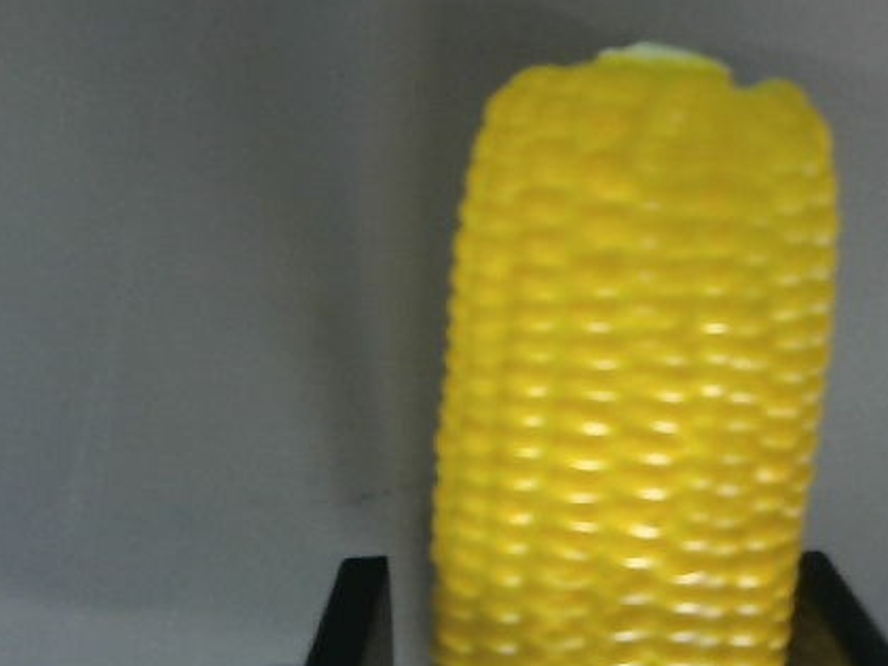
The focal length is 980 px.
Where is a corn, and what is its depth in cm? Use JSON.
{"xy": [645, 250], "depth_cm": 11.6}
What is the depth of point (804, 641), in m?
0.129
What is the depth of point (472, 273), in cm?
12.5
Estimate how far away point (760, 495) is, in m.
0.120
